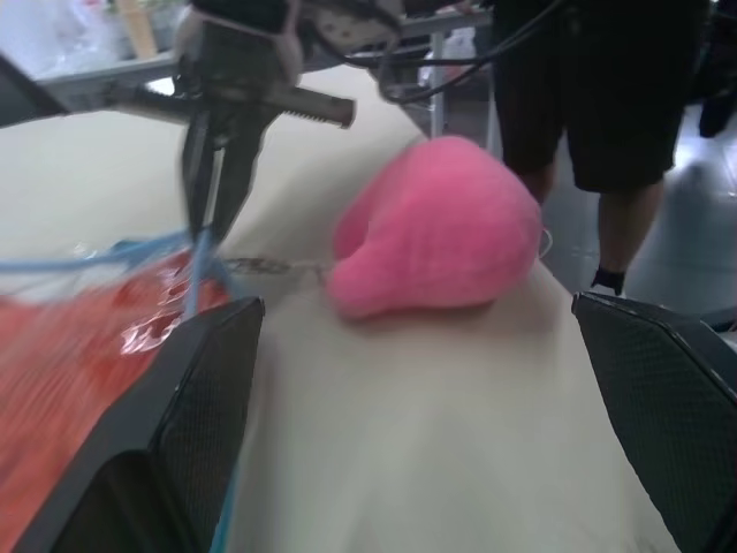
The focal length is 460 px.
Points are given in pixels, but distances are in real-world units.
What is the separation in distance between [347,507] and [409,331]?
78 millimetres

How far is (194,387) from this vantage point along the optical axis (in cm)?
6.6

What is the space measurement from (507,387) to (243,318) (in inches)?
4.51

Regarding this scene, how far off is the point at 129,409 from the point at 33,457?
0.399 feet

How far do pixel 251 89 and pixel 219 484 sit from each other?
0.181 metres

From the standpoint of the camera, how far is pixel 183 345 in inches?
2.83

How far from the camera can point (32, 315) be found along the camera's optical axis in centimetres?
20.9

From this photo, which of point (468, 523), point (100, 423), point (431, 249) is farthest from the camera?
point (431, 249)

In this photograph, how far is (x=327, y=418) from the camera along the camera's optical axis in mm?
166

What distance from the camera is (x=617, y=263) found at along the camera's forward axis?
101.6 cm

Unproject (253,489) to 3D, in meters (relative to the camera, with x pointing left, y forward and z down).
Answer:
(0.037, 0.146, 0.068)

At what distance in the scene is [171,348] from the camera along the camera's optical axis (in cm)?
7.2

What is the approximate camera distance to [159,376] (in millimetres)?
65

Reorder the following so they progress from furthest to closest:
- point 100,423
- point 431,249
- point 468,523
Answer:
point 431,249 > point 468,523 > point 100,423

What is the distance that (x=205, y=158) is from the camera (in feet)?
0.666

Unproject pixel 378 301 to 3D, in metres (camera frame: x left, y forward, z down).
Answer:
(-0.004, 0.194, 0.009)

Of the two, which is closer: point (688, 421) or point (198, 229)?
point (688, 421)

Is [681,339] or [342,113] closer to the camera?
[681,339]

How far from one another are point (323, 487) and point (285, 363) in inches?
2.31

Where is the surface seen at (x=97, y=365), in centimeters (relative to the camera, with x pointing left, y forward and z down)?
(10.4, 17.3, 3.3)

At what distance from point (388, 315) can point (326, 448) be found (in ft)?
0.224

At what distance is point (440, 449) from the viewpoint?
15.0 centimetres

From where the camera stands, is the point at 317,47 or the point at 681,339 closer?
the point at 681,339
